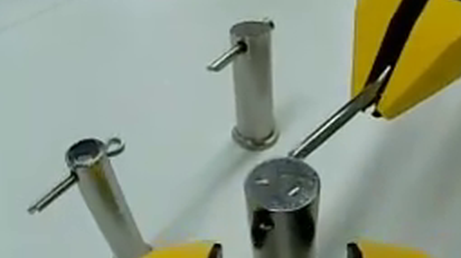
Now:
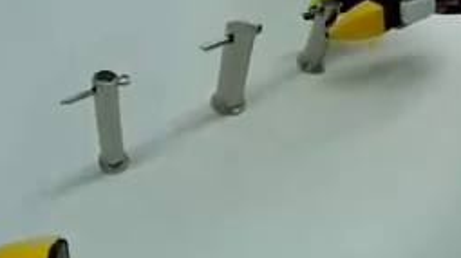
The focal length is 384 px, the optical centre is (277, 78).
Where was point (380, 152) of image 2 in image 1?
[452, 134]
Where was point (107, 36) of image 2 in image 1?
[76, 100]
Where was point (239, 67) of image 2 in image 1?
[260, 82]
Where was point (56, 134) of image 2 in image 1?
[47, 245]
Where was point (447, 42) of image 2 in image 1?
out of view
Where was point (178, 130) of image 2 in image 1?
[205, 191]
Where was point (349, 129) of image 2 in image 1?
[407, 119]
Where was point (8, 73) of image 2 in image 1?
out of view
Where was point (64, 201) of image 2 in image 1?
out of view
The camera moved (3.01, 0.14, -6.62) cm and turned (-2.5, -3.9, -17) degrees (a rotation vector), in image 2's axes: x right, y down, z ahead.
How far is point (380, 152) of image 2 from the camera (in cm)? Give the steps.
Same point in image 1: (452, 134)
Lens distortion: too large to triangulate
Depth by eye ≈ 27.3 cm
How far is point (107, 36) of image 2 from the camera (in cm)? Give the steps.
Same point in image 1: (76, 100)
Lens distortion: too large to triangulate
Depth by eye ≈ 31.7 cm
